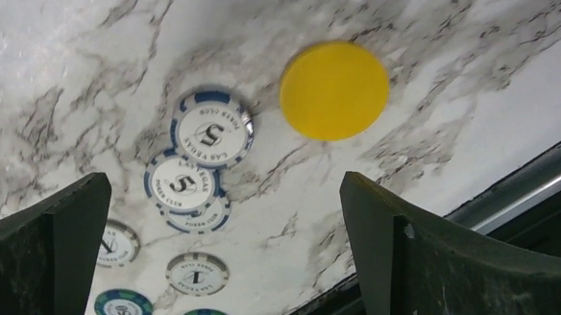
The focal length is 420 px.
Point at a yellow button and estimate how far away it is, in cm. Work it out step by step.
Pixel: (333, 91)
Endpoints: (280, 91), (387, 91)
Size in pixels = 387 − 280 = 107 px
Actual size ≈ 4.9 cm
Distance from the camera = focal length × actual size / size in pixels = 420 × 4.9 / 107 = 19.2 cm
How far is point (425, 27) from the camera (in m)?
0.179
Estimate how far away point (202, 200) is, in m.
0.225
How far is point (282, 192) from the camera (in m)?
0.231
